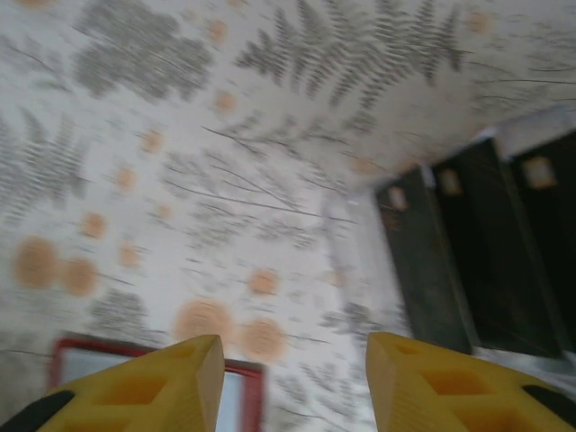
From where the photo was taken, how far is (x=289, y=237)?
23.7 centimetres

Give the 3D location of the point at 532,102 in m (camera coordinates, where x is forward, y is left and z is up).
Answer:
(0.221, -0.154, 0.072)

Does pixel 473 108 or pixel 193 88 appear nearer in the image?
pixel 473 108

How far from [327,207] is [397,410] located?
171 mm

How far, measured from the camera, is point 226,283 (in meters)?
0.241

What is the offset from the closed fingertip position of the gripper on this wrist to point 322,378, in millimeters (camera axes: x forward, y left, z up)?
(130, -19, -68)

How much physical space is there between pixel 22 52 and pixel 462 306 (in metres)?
0.377

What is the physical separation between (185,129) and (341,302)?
16.7 cm

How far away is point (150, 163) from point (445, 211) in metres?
0.206

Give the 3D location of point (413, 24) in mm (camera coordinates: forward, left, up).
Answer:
(240, -85, 131)

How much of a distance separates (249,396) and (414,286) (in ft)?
0.434

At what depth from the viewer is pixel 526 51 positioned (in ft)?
0.738

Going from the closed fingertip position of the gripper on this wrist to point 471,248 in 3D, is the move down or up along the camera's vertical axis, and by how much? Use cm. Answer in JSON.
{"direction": "up", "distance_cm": 2.2}

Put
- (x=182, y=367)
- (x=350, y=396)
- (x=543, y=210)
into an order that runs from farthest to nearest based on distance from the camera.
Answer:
1. (x=350, y=396)
2. (x=543, y=210)
3. (x=182, y=367)

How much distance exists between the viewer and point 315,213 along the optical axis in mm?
236

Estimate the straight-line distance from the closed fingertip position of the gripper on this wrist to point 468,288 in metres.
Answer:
0.096

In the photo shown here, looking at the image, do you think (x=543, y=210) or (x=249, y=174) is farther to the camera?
(x=249, y=174)

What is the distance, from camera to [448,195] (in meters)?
0.156

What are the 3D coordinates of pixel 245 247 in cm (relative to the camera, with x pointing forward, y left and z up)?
(24.2, 3.1, -2.2)

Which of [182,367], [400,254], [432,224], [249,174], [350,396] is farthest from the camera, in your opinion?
[249,174]

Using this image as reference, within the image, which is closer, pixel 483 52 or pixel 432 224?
pixel 432 224

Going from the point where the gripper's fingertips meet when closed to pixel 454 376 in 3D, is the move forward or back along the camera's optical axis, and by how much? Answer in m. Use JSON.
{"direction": "back", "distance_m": 0.022}

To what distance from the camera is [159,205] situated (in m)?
0.256

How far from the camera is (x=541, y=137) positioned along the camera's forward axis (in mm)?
217

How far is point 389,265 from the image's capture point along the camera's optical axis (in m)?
0.224

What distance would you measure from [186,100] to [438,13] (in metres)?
0.188

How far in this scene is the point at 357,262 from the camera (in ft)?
0.747
